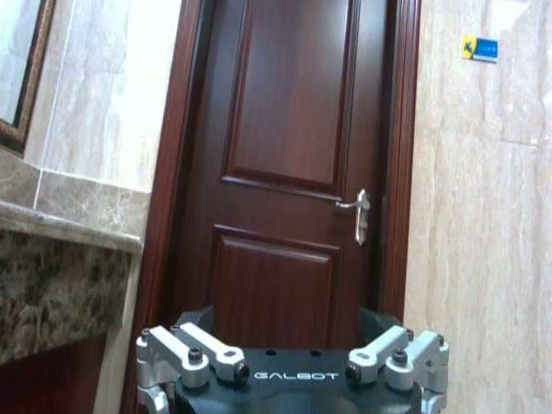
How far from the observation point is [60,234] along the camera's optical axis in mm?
575

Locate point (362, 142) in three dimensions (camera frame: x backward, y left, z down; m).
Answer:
(-1.096, -0.310, -0.173)

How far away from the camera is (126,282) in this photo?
90.6 cm

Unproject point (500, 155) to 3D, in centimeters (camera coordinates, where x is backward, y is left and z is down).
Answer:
(-98.6, -72.7, -12.6)

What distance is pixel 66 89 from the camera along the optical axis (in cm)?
102.4

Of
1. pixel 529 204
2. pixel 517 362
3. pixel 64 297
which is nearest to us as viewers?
pixel 64 297

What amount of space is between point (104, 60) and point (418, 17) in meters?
1.096

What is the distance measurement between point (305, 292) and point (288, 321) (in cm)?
9.5

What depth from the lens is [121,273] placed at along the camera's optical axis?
86.8cm

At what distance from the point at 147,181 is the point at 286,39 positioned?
2.096ft

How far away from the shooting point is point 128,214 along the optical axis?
3.116 ft

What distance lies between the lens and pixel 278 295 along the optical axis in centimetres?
102.8

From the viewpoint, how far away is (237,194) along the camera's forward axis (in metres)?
1.071

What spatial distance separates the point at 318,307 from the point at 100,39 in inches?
40.89

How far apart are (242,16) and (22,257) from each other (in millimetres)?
948

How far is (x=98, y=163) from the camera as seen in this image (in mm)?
1008

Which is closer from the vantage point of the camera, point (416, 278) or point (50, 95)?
point (416, 278)

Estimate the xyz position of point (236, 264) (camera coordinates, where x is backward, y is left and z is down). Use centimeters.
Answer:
(-104.0, 13.5, 14.9)

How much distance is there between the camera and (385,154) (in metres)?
1.027

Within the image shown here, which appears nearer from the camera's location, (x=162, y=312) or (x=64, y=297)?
(x=64, y=297)

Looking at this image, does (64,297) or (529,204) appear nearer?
(64,297)

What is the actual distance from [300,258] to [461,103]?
0.660 meters

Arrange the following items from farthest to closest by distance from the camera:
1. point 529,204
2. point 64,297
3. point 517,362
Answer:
1. point 529,204
2. point 517,362
3. point 64,297
